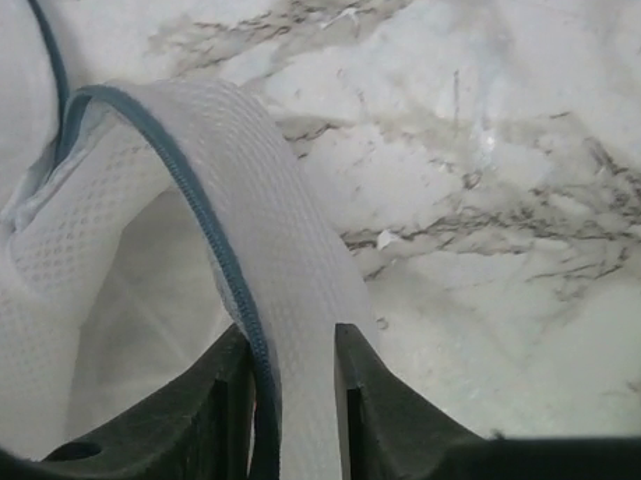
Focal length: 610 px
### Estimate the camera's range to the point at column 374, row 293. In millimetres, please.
Roughly 258 millimetres.

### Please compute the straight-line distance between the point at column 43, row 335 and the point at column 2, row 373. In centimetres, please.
Roughly 1.7 centimetres.

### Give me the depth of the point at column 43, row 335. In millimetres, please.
Around 196 millimetres.

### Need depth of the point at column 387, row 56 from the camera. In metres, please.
Roughly 0.244 metres.

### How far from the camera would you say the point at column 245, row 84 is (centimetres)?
24.2 centimetres, roughly.

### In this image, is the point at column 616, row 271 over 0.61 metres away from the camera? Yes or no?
No.

